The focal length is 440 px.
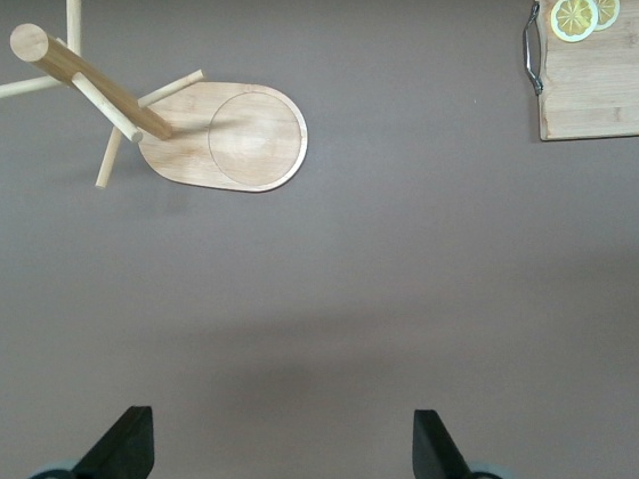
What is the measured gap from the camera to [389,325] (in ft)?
1.97

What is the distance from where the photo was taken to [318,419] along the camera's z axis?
0.60 meters

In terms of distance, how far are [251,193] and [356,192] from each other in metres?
0.14

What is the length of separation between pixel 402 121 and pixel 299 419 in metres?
0.42

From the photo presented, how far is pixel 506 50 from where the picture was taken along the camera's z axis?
1.944ft

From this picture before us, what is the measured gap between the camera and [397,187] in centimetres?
59.3

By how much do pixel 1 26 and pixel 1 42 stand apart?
20mm

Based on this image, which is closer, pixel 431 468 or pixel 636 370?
pixel 431 468

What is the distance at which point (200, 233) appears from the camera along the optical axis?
0.58m

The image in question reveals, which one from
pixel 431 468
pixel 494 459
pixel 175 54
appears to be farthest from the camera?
pixel 494 459

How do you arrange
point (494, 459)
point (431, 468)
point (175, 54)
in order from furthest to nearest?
1. point (494, 459)
2. point (175, 54)
3. point (431, 468)

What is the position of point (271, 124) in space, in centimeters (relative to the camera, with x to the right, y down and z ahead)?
(-6.3, -14.8, 57.2)

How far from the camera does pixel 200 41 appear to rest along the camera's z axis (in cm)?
57.4

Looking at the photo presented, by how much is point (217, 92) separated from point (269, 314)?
29.7cm

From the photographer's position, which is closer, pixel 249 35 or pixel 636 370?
pixel 249 35

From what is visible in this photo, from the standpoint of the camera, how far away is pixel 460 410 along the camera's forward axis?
23.96 inches

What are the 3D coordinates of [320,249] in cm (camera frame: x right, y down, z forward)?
(0.1, 1.3, 59.1)

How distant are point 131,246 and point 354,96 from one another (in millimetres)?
354

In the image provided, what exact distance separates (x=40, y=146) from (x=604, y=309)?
79.1 centimetres

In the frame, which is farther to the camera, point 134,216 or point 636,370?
point 636,370

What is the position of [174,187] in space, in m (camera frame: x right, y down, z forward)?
(-0.191, -0.068, 0.579)

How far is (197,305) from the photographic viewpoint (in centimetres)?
58.7

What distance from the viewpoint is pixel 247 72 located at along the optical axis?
57.8 centimetres
